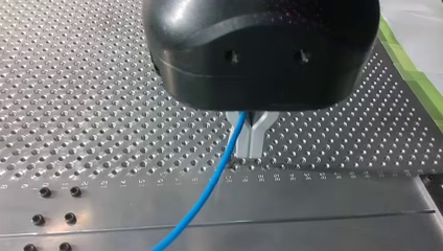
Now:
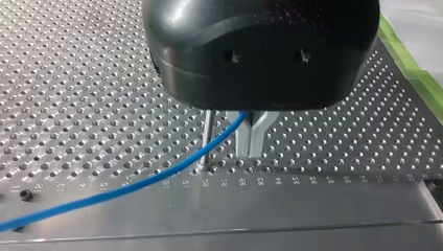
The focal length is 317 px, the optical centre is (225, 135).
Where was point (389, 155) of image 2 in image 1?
[388, 152]
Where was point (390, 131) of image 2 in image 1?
[389, 130]
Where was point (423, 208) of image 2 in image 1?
[419, 200]
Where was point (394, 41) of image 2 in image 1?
[393, 43]
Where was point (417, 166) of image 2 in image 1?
[413, 162]
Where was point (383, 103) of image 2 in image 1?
[384, 103]
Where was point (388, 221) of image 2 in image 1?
[388, 211]
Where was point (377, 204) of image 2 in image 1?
[379, 196]
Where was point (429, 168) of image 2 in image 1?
[424, 164]
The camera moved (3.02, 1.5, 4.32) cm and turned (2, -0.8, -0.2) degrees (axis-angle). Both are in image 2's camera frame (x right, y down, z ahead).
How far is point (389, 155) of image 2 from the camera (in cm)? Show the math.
In image 1: (388, 152)
Lens distortion: small
With the camera's turn undone = (388, 152) rotated by (-2, 0.8, 0.2) degrees = (394, 164)
Disparity in y = 164 - 155 = 9 px, too small to triangulate
Depth ~ 39.3 cm
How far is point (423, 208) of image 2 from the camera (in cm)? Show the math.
In image 1: (419, 200)
Lens distortion: small
With the camera's turn undone = (419, 200) rotated by (-2, 0.8, 0.2) degrees = (426, 213)
Disparity in y = 213 - 208 = 5 px, too small to triangulate
Depth ~ 34.3 cm
